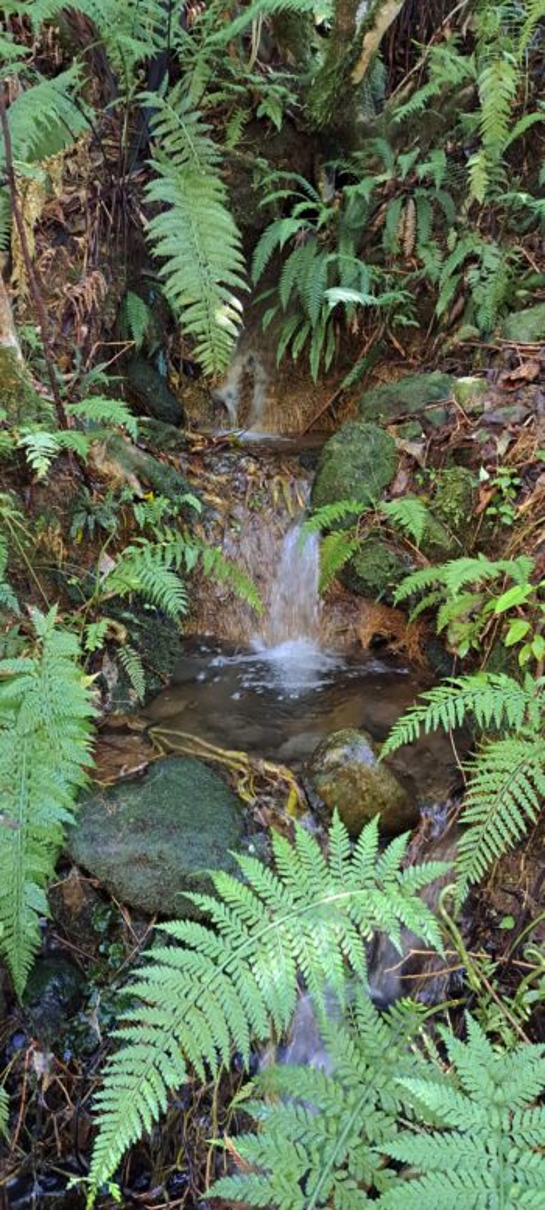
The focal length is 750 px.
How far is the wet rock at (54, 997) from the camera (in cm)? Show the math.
Opposite edges: (67, 955), (39, 1039)
Actual size: about 29.7 cm
Size in the image = sqrt((67 - 39)^2 + (1039 - 955)^2) = 89 px
Distance from the camera = focal length * actual size / size in the image = 750 * 29.7 / 89 = 250.3 cm
